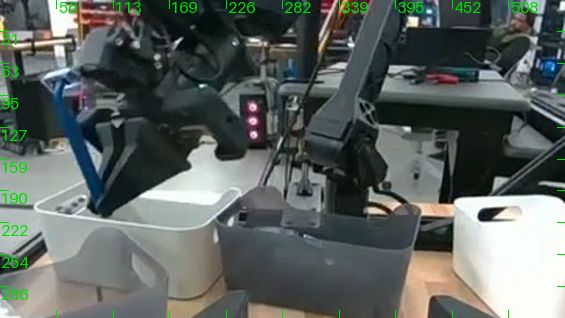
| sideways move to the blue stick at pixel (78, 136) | 187 mm left. |
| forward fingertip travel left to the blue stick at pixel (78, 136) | 314 mm. |
